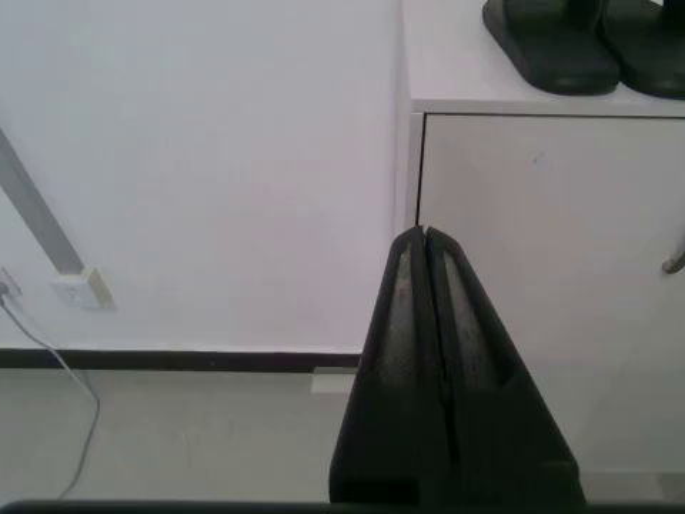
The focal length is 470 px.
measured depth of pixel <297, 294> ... 0.791 m.
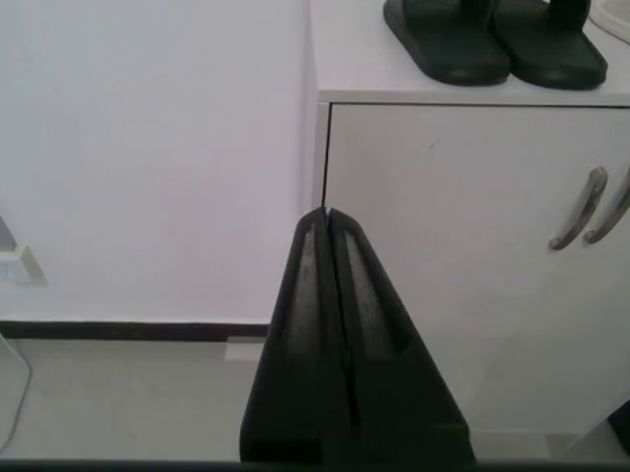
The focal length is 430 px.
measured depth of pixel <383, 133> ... 0.304 m.
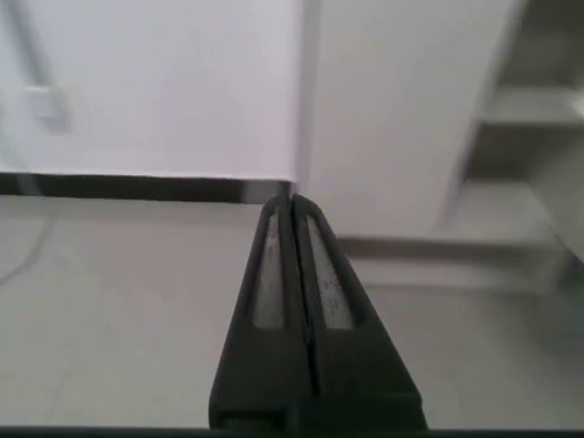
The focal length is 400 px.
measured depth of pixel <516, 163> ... 0.841 m.
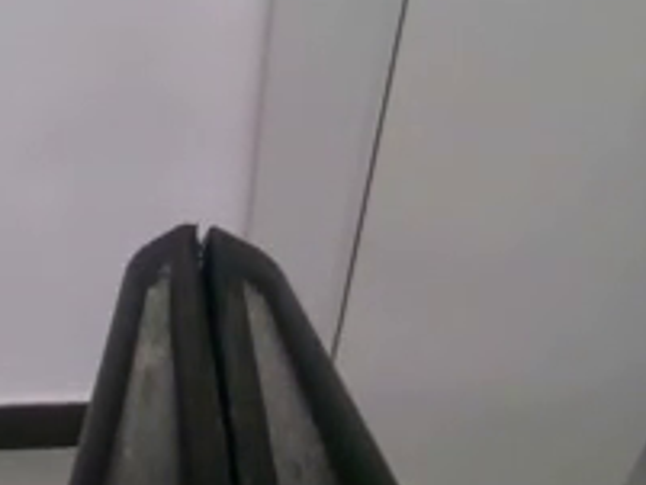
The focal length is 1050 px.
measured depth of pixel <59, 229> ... 0.850 m.
